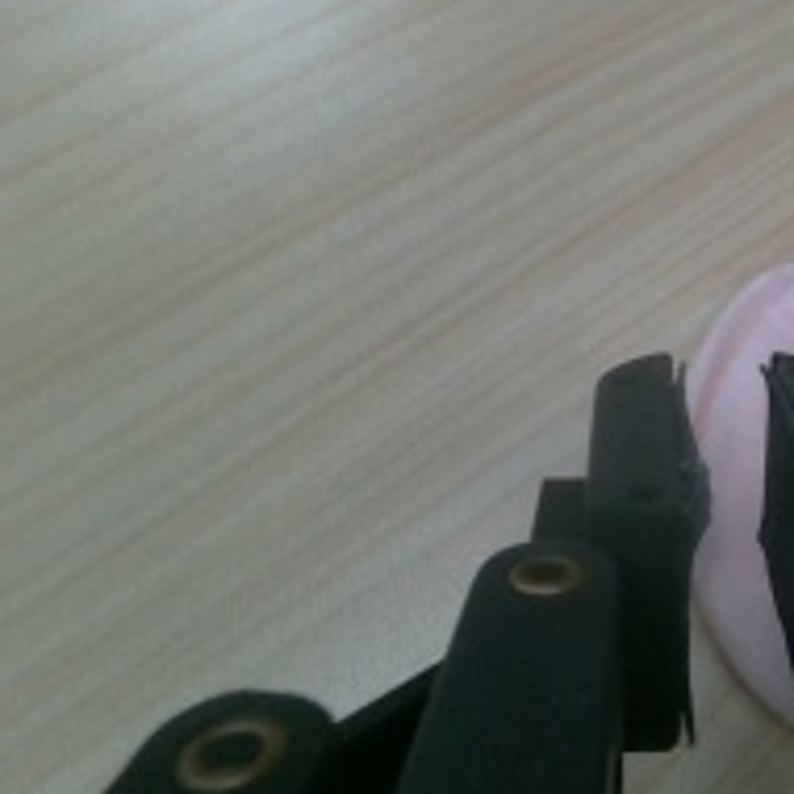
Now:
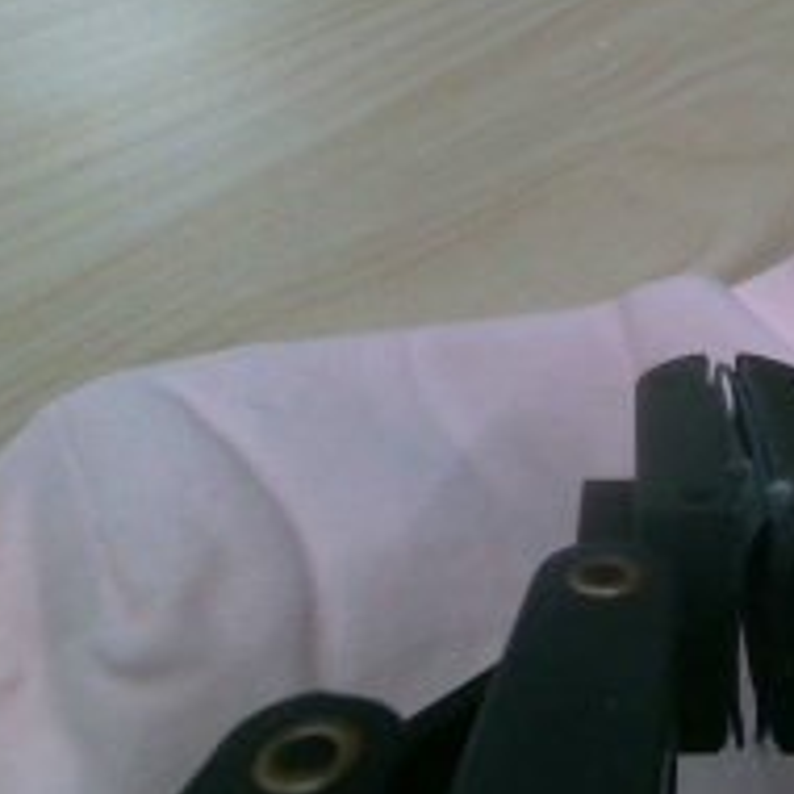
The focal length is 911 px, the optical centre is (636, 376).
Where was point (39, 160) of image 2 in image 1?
[622, 60]
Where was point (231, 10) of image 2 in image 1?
out of view
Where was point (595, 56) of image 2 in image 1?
out of view
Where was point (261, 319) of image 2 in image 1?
out of view
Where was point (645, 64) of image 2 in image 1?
out of view
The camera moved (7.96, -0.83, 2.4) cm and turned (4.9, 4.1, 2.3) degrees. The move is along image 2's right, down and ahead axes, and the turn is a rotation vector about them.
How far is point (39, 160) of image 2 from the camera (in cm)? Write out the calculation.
Match in image 1: (622, 60)
Lens distortion: small
With the camera's turn undone = (622, 60) rotated by (-4.9, -4.1, -2.3) degrees = (547, 146)
Shift in x = 547 - 39 = 508 px
Pixels from centre = 547 - 636 = -89 px
Depth = (focal length × move right - pixels from centre × move ahead) / shift = (911 × 7.96 - (-89) × 2.4) / 508 = (7251.56 - (-213.6)) / 508 = 7465.16 / 508 = 14.7 cm
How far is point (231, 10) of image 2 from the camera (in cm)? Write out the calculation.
Match in image 1: out of view, so can't triangulate
Depth by eye ≈ 16.8 cm
